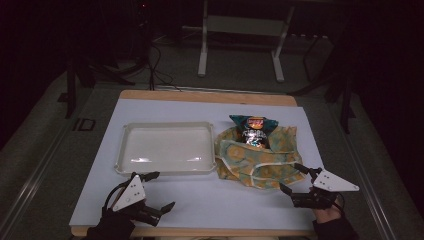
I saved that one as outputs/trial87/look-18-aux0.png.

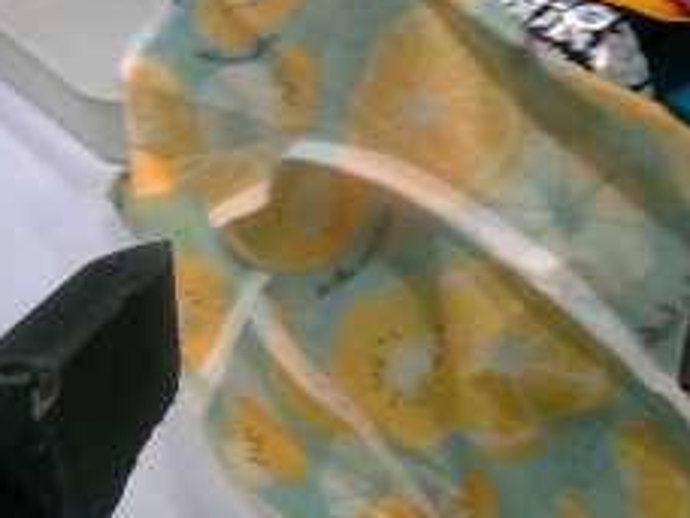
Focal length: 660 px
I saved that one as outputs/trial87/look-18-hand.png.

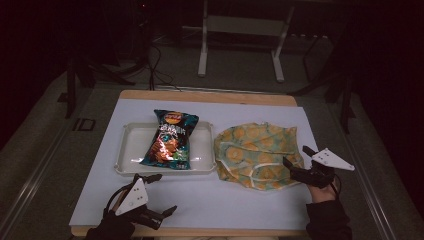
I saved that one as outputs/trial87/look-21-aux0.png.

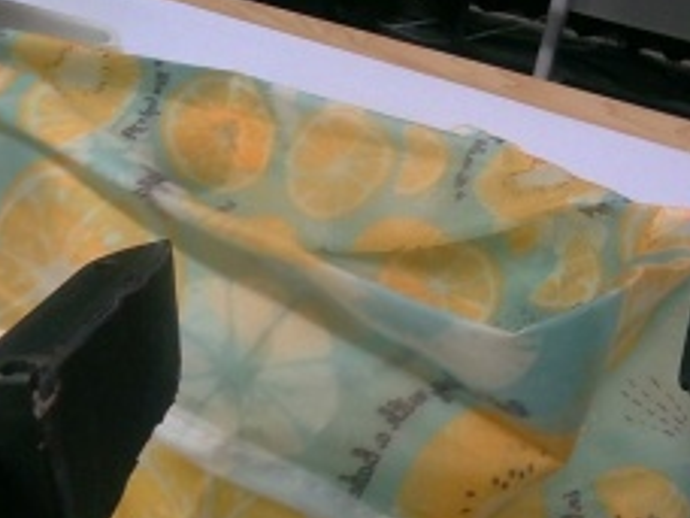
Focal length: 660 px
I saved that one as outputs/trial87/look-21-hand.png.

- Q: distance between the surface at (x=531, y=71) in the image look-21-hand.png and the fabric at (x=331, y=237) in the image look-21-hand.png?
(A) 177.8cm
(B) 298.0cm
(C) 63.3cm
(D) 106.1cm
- (A) 177.8cm
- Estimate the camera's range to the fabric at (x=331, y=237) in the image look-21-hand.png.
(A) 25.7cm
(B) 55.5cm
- (A) 25.7cm
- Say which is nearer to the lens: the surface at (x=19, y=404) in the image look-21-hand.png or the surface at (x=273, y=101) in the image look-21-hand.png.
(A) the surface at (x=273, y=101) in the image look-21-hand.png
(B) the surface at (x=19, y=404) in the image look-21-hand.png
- (B) the surface at (x=19, y=404) in the image look-21-hand.png
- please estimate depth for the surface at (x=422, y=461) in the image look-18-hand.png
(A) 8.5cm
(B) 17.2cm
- (B) 17.2cm
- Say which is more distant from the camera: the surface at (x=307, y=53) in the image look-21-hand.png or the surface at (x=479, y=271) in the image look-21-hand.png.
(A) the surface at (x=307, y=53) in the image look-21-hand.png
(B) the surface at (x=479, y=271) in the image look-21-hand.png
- (A) the surface at (x=307, y=53) in the image look-21-hand.png
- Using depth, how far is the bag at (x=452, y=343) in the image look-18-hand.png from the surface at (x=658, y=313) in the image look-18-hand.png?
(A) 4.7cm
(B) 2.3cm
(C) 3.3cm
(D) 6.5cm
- (A) 4.7cm
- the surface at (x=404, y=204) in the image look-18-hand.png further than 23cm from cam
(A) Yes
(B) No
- (B) No
